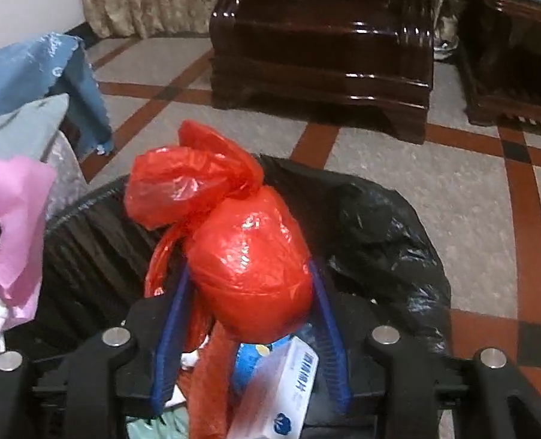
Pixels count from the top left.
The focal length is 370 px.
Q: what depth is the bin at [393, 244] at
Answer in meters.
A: 0.230 meters
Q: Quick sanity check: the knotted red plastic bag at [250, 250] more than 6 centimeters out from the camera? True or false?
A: true
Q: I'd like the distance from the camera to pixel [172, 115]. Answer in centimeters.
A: 138.8 centimeters
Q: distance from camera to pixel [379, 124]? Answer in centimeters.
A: 124.5 centimeters
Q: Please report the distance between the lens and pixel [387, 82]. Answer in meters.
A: 1.053 meters
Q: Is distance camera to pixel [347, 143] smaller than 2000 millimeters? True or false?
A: true
